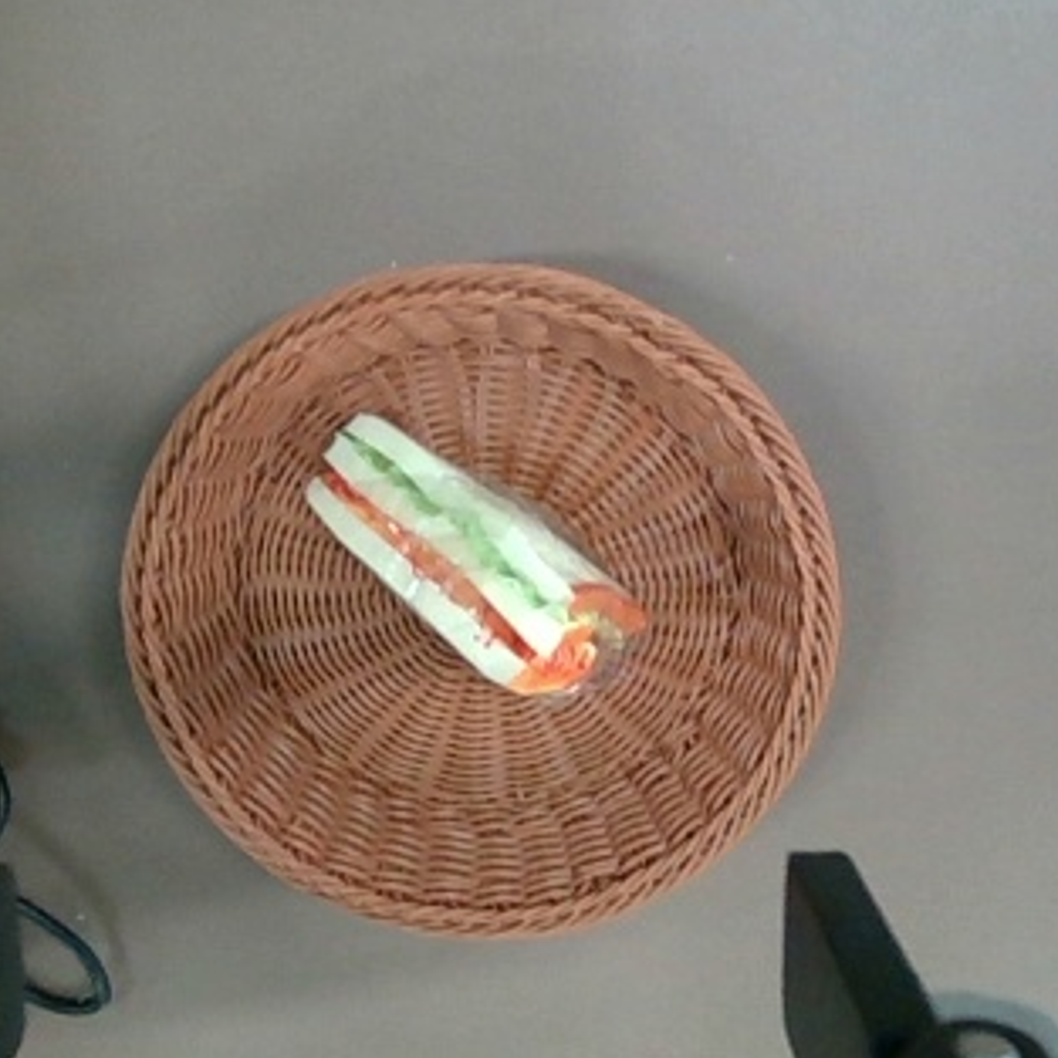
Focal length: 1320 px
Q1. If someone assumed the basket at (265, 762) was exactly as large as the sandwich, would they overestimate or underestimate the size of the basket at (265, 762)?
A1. underestimate

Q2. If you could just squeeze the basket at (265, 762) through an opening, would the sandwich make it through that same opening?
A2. yes

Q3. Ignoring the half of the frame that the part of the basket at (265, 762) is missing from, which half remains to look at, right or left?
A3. left

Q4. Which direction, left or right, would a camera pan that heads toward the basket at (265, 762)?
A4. left

